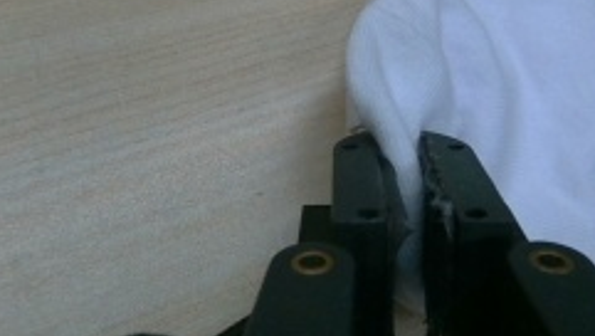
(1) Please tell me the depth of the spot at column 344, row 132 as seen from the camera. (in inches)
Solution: Roughly 4.8 in from the viewpoint.
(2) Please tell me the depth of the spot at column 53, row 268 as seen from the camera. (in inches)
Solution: Roughly 4.0 in from the viewpoint.
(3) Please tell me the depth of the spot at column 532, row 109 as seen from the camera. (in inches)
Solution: Roughly 4.4 in from the viewpoint.
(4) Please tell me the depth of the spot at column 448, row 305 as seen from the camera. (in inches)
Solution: Roughly 2.9 in from the viewpoint.
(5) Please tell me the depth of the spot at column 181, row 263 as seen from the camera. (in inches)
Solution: Roughly 4.2 in from the viewpoint.
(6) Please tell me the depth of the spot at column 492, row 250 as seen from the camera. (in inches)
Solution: Roughly 2.8 in from the viewpoint.
